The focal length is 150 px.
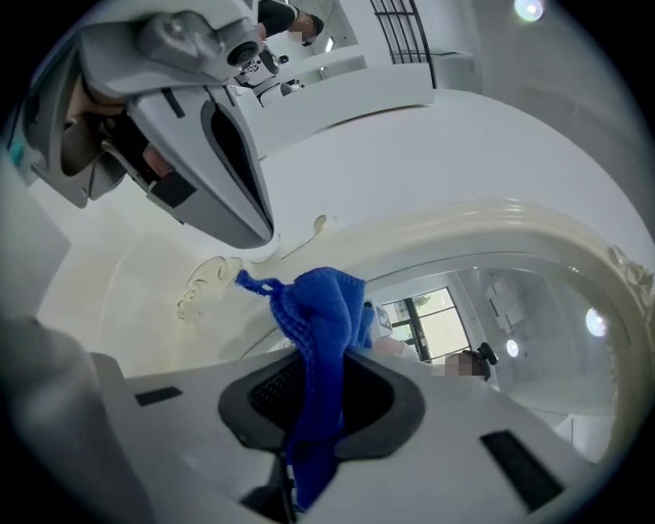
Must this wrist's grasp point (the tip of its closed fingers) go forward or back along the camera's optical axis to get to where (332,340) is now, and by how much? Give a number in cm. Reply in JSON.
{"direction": "back", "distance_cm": 2.5}

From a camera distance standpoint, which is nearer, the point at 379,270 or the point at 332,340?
the point at 332,340

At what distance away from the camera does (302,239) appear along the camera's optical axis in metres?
0.17

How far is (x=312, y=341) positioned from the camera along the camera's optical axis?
84mm

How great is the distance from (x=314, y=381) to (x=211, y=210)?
0.334 feet

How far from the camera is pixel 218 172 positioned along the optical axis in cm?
5.4

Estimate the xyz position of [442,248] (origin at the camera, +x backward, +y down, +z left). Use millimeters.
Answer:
(-112, -14, -96)

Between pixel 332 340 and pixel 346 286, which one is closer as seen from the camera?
pixel 332 340

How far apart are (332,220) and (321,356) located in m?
0.13

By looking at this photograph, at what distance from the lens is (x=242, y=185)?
0.237ft

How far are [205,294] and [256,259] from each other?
99mm

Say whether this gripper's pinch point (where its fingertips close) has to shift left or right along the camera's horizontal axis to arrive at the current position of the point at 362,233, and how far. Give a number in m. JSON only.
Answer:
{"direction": "right", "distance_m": 0.038}

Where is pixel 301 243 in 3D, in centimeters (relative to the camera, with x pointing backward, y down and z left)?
(-16.7, -2.4, 3.0)

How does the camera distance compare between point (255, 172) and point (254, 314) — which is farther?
point (254, 314)

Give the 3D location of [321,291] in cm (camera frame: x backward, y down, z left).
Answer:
(-9.4, 1.6, 0.4)

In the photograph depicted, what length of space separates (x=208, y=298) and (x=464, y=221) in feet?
0.99

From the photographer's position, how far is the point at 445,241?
0.350 feet

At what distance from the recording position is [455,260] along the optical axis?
0.12 m

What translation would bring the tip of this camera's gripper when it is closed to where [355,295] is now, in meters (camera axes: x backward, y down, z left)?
(-0.001, -0.032, -0.026)

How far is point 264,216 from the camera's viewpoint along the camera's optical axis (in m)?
0.10

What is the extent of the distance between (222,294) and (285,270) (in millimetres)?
102

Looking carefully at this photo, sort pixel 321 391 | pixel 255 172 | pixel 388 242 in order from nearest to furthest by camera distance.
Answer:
pixel 321 391, pixel 255 172, pixel 388 242

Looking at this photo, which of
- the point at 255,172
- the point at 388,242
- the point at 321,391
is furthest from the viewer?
the point at 388,242

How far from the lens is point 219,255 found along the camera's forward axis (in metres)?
0.24

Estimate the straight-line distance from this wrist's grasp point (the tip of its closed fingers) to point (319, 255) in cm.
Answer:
7.0

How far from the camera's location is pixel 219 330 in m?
0.14

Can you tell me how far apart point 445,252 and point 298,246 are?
5.69 inches
